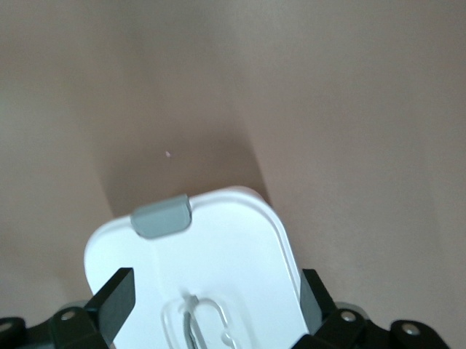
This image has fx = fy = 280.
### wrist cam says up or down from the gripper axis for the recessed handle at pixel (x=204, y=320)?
Down

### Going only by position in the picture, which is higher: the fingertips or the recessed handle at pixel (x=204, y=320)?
The fingertips

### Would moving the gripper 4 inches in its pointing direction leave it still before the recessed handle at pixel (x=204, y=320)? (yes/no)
Yes

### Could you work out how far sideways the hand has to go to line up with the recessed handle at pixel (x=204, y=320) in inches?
Left 1.0 inches

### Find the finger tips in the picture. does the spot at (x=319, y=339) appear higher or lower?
Lower

